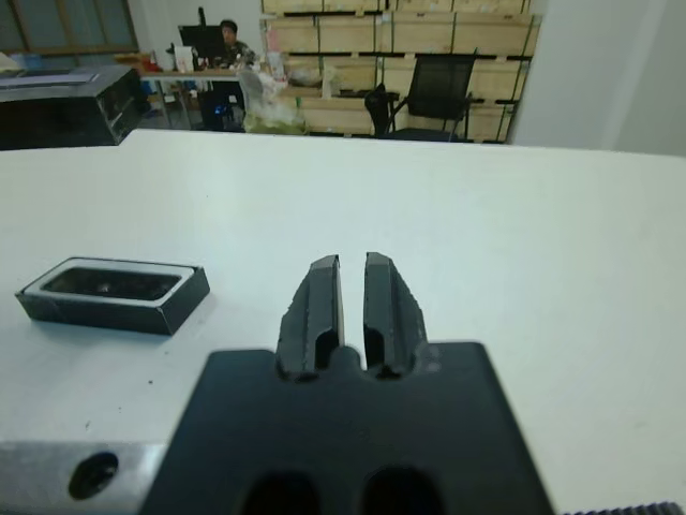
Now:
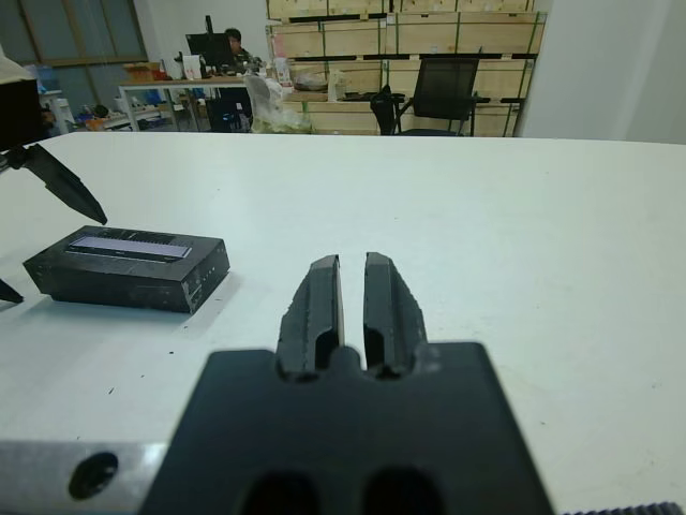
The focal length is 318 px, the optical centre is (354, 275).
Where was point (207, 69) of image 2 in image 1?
[199, 61]
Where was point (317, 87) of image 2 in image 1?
[312, 83]
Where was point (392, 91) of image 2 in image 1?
[387, 90]
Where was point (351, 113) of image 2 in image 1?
[345, 110]
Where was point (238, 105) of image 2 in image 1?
[231, 98]
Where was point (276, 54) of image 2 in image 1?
[269, 48]
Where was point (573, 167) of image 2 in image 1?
[568, 178]
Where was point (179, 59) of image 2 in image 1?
[171, 50]
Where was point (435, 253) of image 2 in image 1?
[430, 270]
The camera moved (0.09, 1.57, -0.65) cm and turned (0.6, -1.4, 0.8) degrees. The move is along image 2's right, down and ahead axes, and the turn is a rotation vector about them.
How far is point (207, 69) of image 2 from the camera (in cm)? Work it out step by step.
In image 1: (199, 61)
Lens distortion: small
Corrected for the turn = (199, 61) rotated by (-0.6, 1.4, -0.8) degrees = (207, 70)
Shift in y = 70 - 69 = 1 px, too small to triangulate
Depth by eye ≈ 323.9 cm
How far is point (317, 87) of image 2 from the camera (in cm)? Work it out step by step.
In image 1: (312, 83)
Lens distortion: small
Corrected for the turn = (312, 83) rotated by (-0.6, 1.4, -0.8) degrees = (317, 89)
Shift in y = 89 - 87 = 2 px, too small to triangulate
Depth by eye ≈ 266.1 cm
